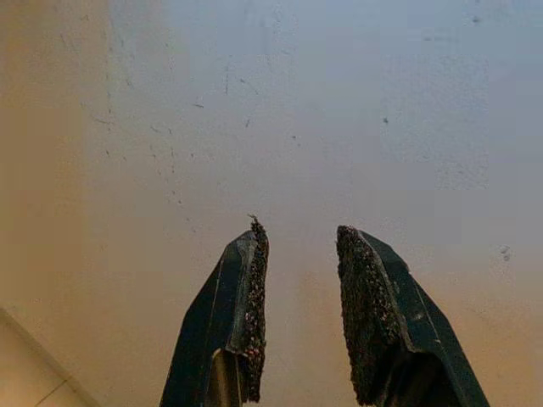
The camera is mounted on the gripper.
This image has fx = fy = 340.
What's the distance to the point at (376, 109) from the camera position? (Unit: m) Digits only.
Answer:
0.148
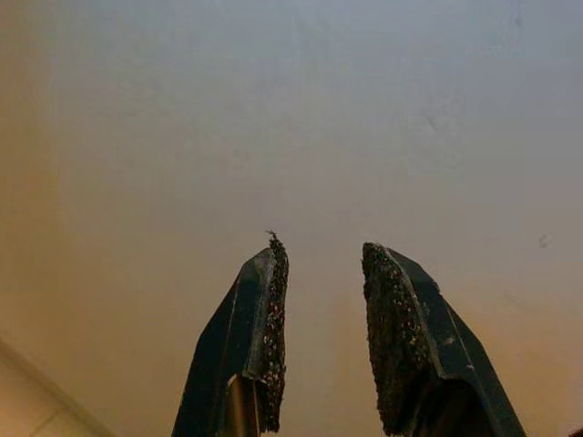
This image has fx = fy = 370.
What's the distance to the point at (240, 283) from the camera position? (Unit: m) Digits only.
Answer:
0.086
